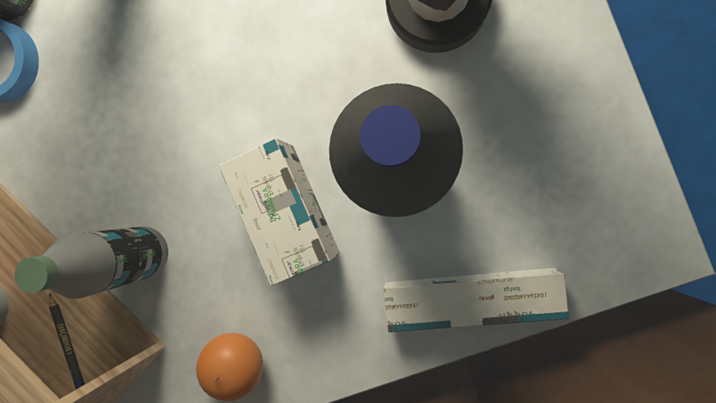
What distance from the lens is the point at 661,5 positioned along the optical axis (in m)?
1.21

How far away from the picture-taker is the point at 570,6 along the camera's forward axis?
531mm

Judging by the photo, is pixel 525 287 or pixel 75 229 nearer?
pixel 525 287

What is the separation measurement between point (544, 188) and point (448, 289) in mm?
155

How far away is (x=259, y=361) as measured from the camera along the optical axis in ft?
1.75

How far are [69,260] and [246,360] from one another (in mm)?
199

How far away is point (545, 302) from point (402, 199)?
27.9 centimetres

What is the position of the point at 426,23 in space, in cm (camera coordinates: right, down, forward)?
(7.2, -18.7, 51.3)

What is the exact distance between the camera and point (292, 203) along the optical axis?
49.1 centimetres

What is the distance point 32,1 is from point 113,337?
418mm

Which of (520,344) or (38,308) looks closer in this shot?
(38,308)

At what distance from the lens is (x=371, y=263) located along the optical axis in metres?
0.56

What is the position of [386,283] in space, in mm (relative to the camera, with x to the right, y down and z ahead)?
(32, 92, 548)

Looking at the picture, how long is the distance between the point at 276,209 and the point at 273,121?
127 millimetres

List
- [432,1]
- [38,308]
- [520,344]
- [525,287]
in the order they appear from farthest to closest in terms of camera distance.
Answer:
[520,344], [38,308], [525,287], [432,1]

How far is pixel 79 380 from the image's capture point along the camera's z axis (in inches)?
22.76

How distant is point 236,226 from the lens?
1.881 feet

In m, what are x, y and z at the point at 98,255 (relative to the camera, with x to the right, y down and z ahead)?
(-0.244, 0.051, 0.458)

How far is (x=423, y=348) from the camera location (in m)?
0.55

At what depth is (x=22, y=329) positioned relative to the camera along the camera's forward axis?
59.5cm

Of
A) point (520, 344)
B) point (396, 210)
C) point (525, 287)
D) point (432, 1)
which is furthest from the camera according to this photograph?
point (520, 344)

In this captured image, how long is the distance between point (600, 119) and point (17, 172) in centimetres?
68.9

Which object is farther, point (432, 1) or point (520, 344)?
point (520, 344)
